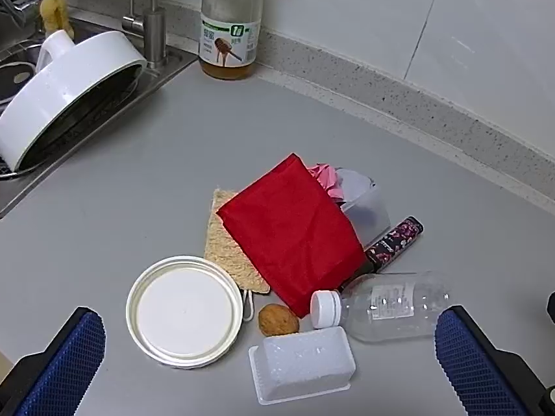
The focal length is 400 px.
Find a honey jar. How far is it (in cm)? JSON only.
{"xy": [231, 20], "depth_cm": 49.7}
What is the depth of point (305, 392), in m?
0.292
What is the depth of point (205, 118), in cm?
50.9
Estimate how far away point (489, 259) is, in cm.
42.3
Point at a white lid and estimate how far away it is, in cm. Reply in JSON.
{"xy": [185, 312], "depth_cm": 31.7}
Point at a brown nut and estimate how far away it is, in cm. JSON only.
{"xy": [278, 320], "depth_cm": 32.7}
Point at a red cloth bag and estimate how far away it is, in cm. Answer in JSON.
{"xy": [296, 234], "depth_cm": 35.3}
